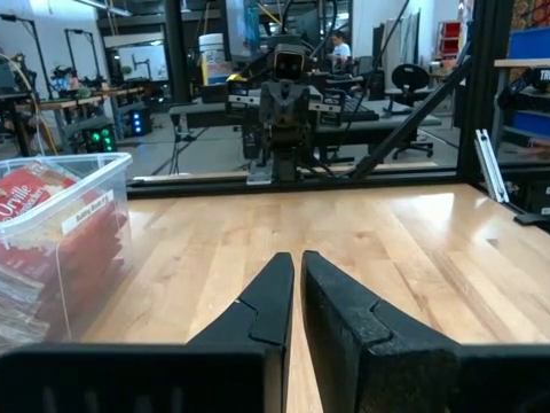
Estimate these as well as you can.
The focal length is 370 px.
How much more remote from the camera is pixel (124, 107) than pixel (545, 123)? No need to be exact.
174 cm
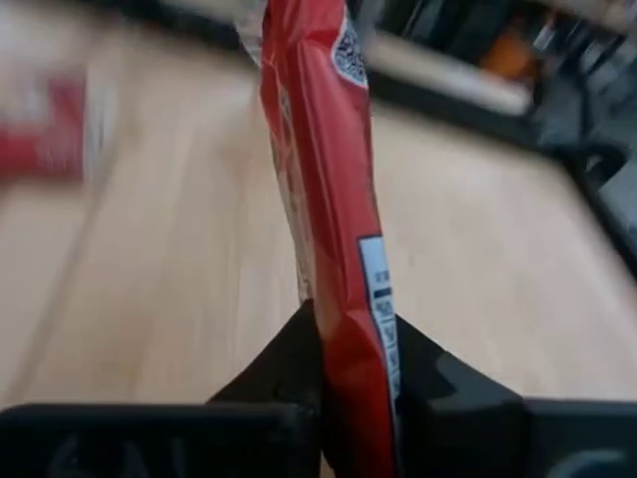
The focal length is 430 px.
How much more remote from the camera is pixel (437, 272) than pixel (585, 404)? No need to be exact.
30 cm
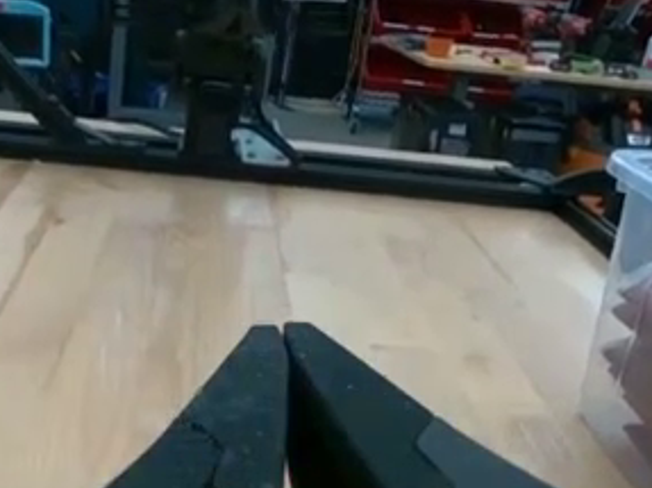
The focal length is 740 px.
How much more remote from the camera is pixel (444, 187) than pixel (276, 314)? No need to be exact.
29 cm
